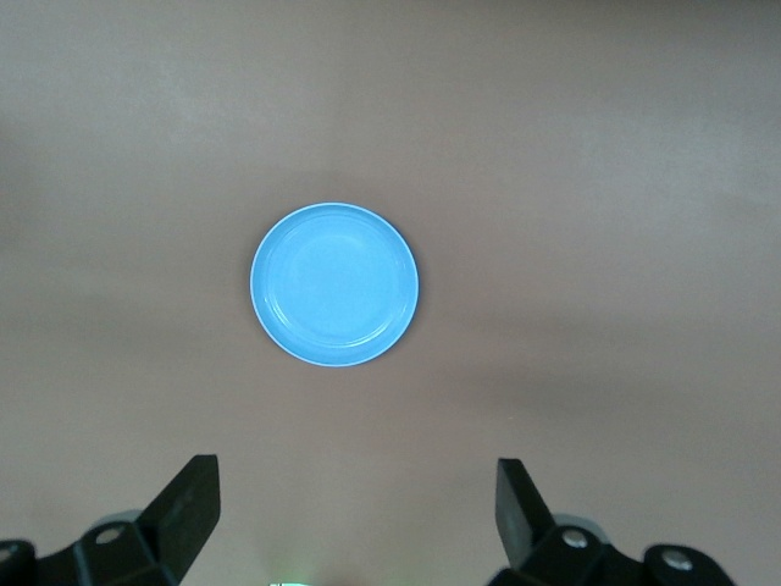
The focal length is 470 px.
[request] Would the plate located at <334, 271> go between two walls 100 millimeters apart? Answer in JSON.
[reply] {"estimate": false}
